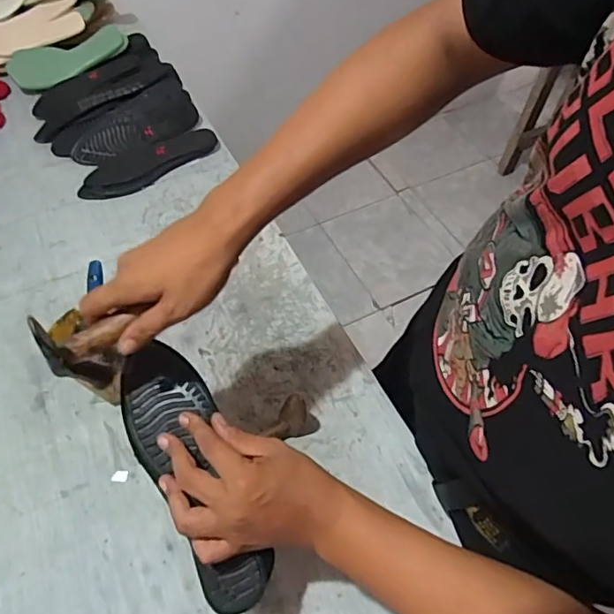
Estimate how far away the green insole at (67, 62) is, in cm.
109.3
